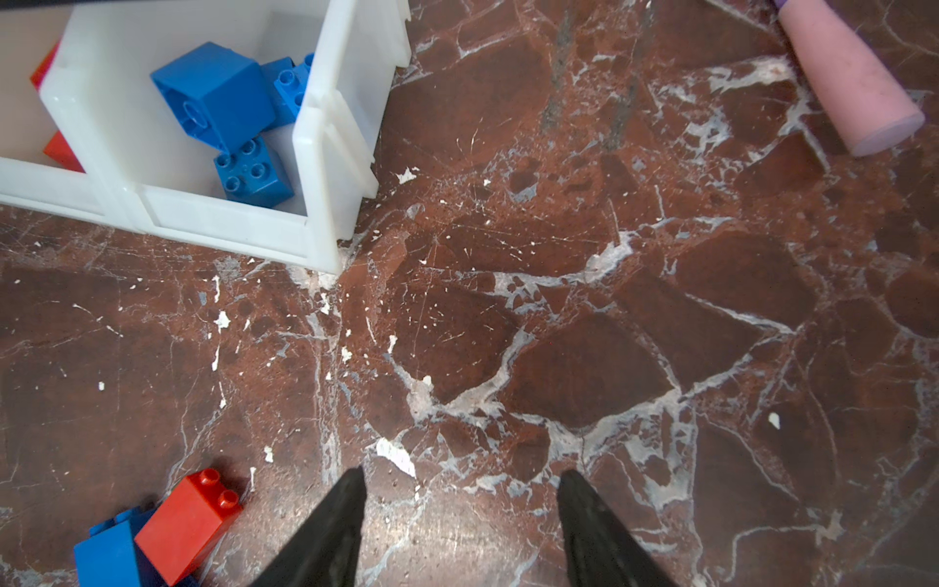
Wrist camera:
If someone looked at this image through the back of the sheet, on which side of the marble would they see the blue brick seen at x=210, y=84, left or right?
right

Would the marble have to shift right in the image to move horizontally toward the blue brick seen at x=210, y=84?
no

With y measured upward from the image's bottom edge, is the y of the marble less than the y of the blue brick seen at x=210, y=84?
yes

